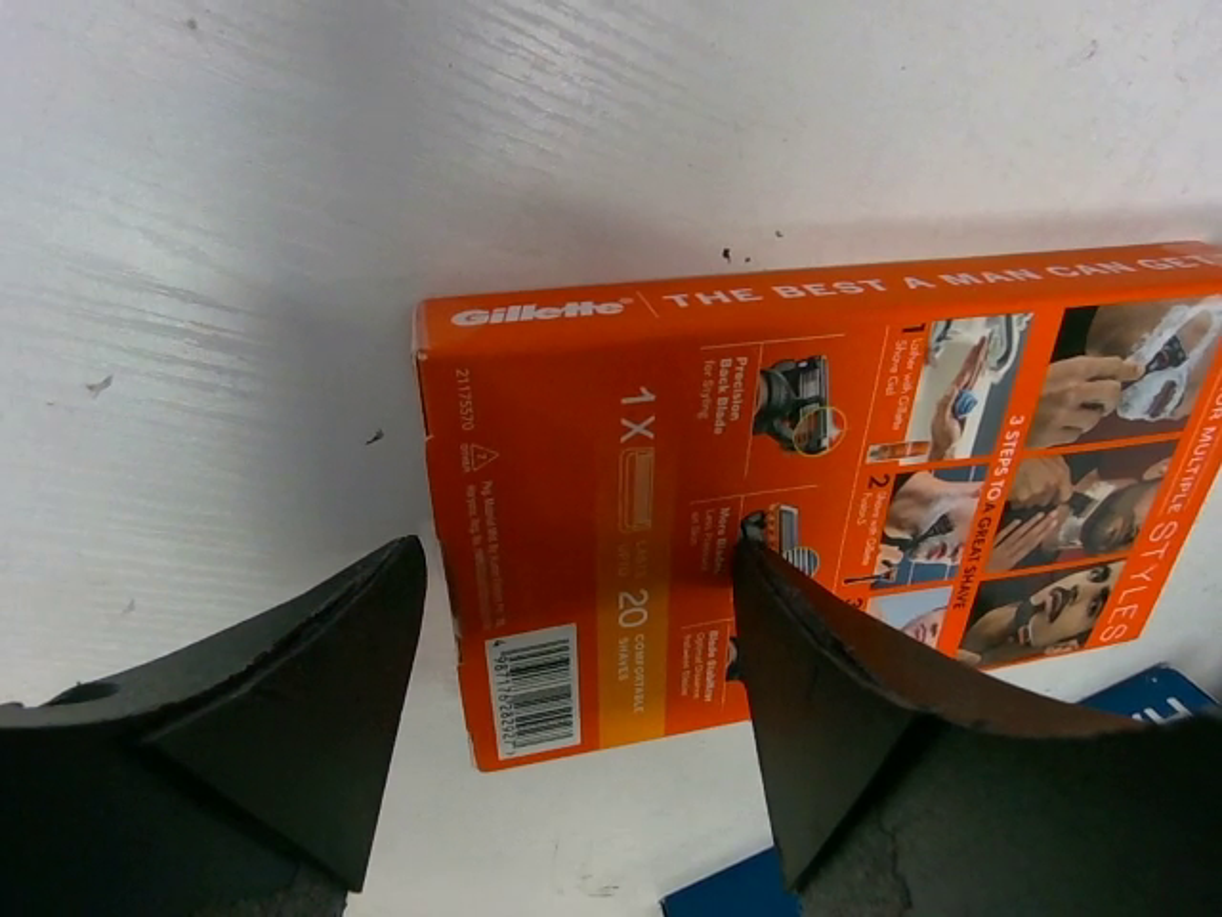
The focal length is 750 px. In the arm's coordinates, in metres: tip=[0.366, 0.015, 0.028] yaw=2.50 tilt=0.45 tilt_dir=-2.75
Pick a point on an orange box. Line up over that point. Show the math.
Orange box: at (974, 440)
Going straight down, the gripper lands at: (581, 553)
Error right in the image ≈ 0.077 m
Error up in the image ≈ 0.021 m
Image right, in the arm's axes = (cos(yaw), sin(yaw)) = (cos(2.50), sin(2.50)) = (-0.801, 0.598)
Image up, in the arm's axes = (-sin(yaw), cos(yaw)) = (-0.598, -0.801)
Move = error right × image right + error up × image up = 0.077 × (-0.801, 0.598) + 0.021 × (-0.598, -0.801) = (-0.074, 0.029) m
New position = tip + move = (0.366, 0.015) + (-0.074, 0.029) = (0.292, 0.044) m
Distance to move = √((-0.074)² + 0.029²) = 0.079 m
Lined up already (within 0.02 m)? 0.079 ≥ 0.02, so no
